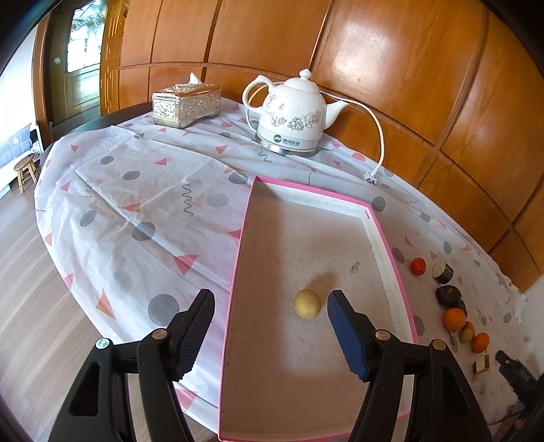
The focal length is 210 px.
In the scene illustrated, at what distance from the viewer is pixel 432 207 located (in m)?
0.433

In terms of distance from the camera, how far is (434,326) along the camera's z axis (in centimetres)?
20.9

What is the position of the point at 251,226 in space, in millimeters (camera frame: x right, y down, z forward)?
(-22, -11, 251)

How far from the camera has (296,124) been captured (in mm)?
376

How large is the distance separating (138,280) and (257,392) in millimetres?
150

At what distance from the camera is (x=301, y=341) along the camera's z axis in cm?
16.9

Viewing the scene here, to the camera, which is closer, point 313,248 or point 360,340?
point 360,340

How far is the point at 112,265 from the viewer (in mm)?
174

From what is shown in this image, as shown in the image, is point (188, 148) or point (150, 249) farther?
point (188, 148)

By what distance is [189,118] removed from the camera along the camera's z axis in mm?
441

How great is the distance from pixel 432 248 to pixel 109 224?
56.0 centimetres

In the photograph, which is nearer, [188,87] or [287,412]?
[287,412]

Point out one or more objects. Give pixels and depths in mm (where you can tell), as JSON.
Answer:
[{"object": "bigger orange fruit", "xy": [454, 320]}, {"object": "little greenish-yellow fruit", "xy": [466, 334]}, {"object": "small round yellow-beige fruit", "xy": [307, 303], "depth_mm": 174}, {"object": "silver embossed tissue box", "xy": [185, 105], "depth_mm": 403}, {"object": "small red fruit", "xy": [417, 266], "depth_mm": 260}, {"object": "shallow pink-rimmed cardboard tray", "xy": [272, 243], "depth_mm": 240}]

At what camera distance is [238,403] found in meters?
0.122

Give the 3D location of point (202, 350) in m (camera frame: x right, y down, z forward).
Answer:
(-0.056, 0.096, 0.150)

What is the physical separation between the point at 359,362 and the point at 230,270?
0.161 metres

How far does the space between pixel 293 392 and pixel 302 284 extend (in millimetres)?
111

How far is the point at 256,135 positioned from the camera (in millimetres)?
459
